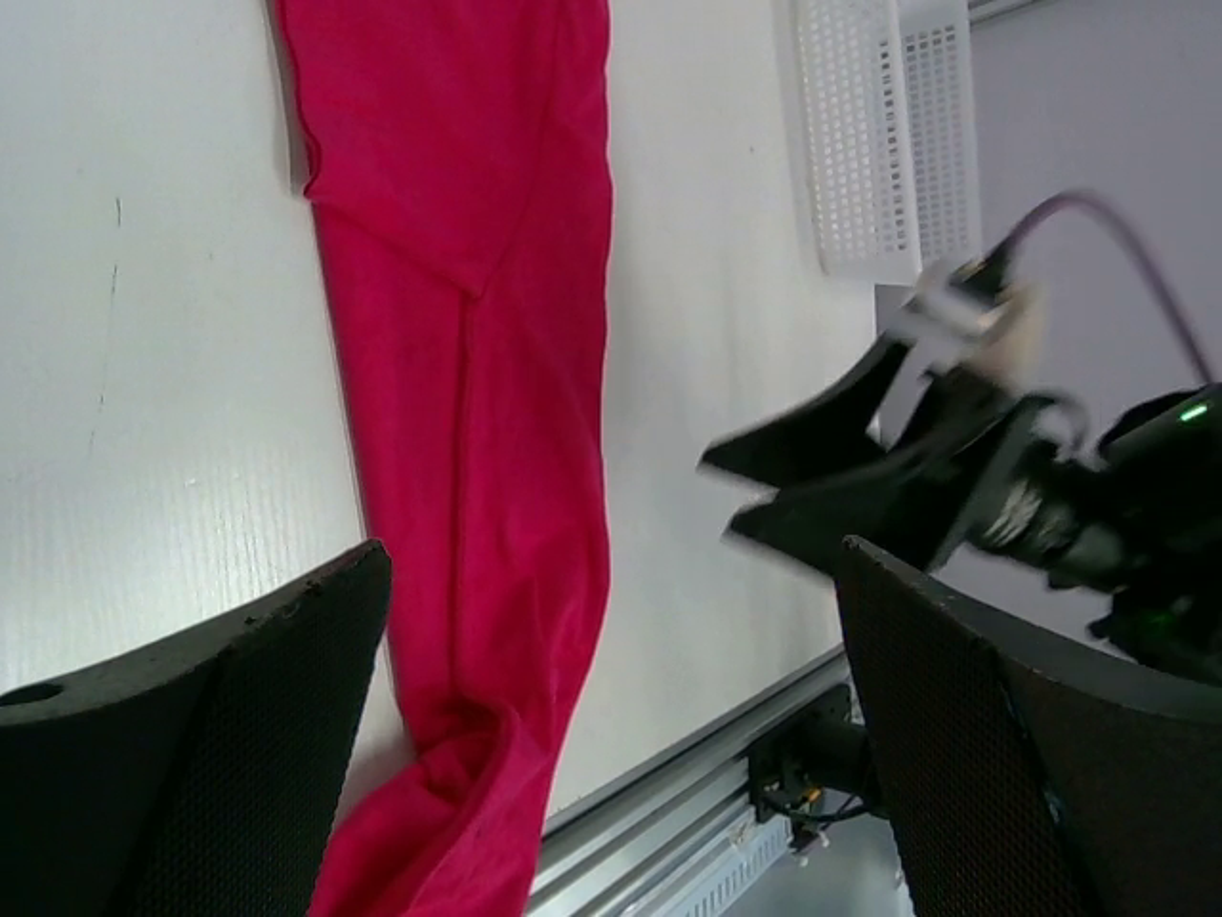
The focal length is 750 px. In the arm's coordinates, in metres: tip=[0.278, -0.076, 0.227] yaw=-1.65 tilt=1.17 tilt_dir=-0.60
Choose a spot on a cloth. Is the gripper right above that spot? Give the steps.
Cloth: at (451, 113)
Where the gripper would land: (186, 519)
Gap right in the picture ≈ 0.120 m
Gap up in the picture ≈ 0.207 m
Picture right, in the arm's axes = (cos(yaw), sin(yaw)) = (cos(-1.65), sin(-1.65)) = (-0.079, -0.997)
Picture up, in the arm's axes = (-sin(yaw), cos(yaw)) = (0.997, -0.079)
Move = gap right × picture right + gap up × picture up = 0.120 × (-0.079, -0.997) + 0.207 × (0.997, -0.079) = (0.197, -0.136) m
New position = tip + move = (0.278, -0.076) + (0.197, -0.136) = (0.475, -0.212) m
Length of the move = √(0.197² + (-0.136)²) = 0.239 m
Lined up (within 0.02 m)? 0.239 ≥ 0.02, so no
